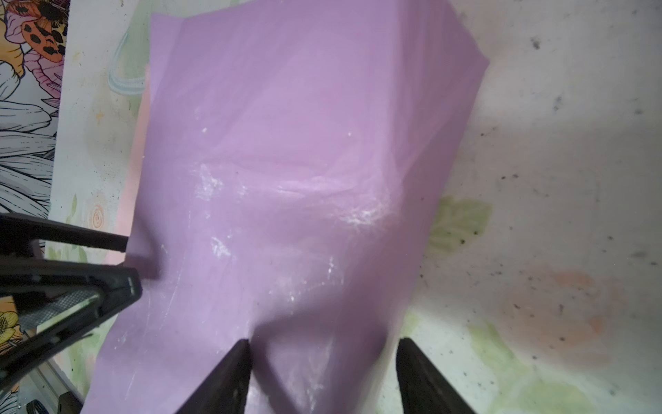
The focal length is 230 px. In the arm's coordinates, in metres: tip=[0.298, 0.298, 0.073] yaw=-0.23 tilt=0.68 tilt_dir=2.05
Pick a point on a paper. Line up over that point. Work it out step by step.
Paper: at (313, 101)
Where the gripper would land: (322, 352)
Gap right in the picture ≈ 0.009 m (measured in the arm's xy plane; from this camera angle, the point appears left of the landing spot)
Gap up in the picture ≈ 0.085 m
Picture right, in the arm's axes = (cos(yaw), sin(yaw)) = (cos(-0.23), sin(-0.23)) = (0.974, -0.228)
Picture up, in the arm's axes = (-sin(yaw), cos(yaw)) = (0.228, 0.974)
Move = gap right × picture right + gap up × picture up = 0.009 × (0.974, -0.228) + 0.085 × (0.228, 0.974) = (0.028, 0.081) m
Goal = tip + move = (0.298, 0.298) + (0.028, 0.081) = (0.326, 0.379) m
Length of the move = √(0.028² + 0.081²) = 0.086 m
Already lined up (within 0.02 m)? 0.086 ≥ 0.02, so no
